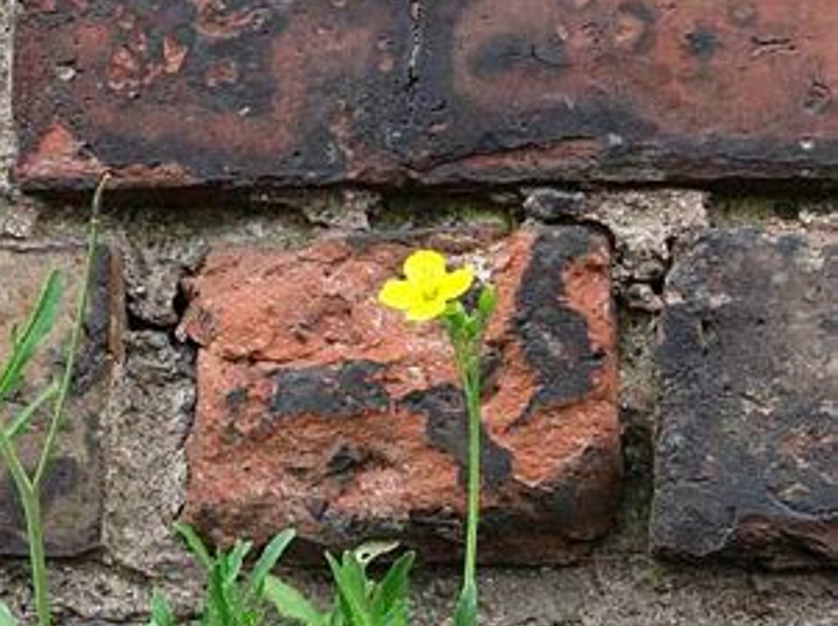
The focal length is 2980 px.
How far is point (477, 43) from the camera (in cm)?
76.5
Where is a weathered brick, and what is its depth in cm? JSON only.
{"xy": [396, 399], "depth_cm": 77.3}
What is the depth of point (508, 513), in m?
0.767
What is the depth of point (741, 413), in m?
0.750
